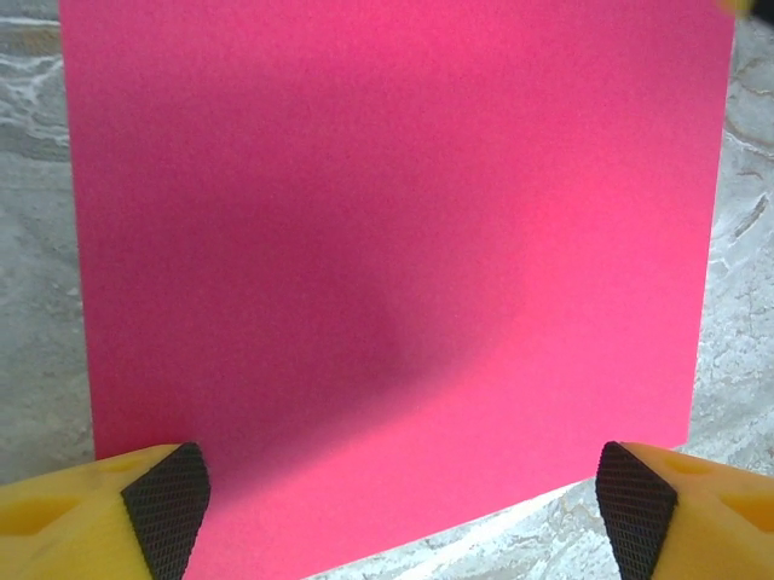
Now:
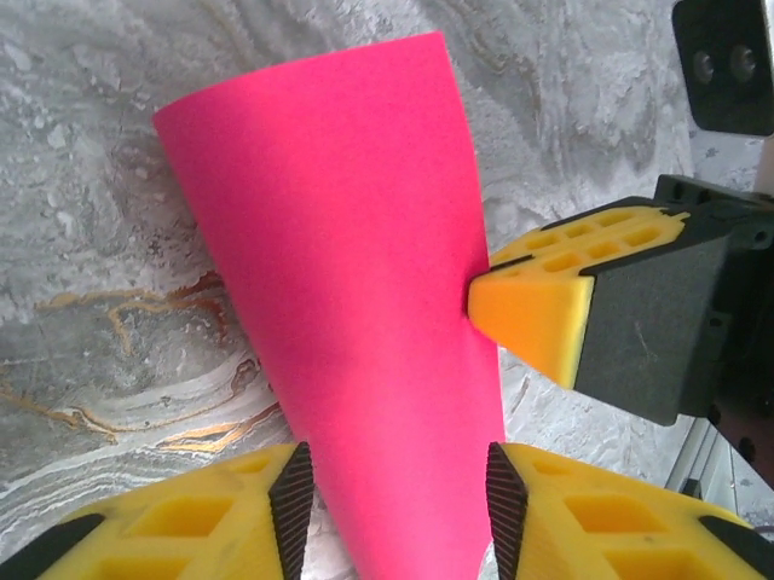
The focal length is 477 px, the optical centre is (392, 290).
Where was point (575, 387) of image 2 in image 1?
moved
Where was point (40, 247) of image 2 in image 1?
out of view
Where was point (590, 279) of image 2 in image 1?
out of view
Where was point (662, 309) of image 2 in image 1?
out of view
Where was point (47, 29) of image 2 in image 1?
out of view
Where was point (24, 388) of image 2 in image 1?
out of view
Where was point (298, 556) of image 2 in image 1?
on the gripper
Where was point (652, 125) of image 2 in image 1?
out of view
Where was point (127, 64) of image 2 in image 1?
out of view
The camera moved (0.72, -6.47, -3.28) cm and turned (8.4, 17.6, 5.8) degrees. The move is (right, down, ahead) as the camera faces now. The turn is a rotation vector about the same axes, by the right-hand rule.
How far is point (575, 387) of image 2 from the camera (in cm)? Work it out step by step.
Same point in image 1: it moved, so can't triangulate
Depth ≈ 13.6 cm
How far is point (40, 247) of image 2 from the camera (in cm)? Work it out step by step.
Same point in image 1: out of view, so can't triangulate
Depth ≈ 10.3 cm
